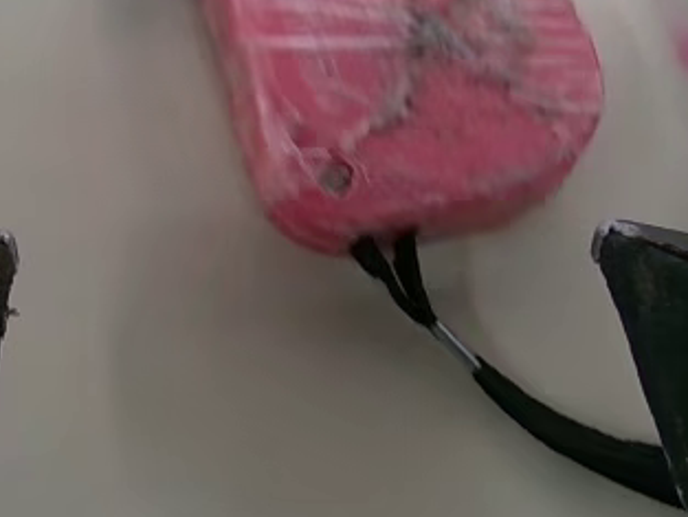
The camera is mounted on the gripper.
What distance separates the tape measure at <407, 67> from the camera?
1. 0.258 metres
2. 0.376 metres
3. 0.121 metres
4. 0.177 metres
3

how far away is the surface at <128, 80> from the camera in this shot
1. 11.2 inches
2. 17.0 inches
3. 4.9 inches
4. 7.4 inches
3

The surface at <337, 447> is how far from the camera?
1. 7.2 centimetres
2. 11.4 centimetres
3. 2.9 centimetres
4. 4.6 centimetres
2

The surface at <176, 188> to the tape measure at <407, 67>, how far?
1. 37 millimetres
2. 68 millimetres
1

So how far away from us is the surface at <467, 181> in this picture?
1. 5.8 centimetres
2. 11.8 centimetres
2

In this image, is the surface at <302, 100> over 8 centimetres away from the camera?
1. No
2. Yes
2

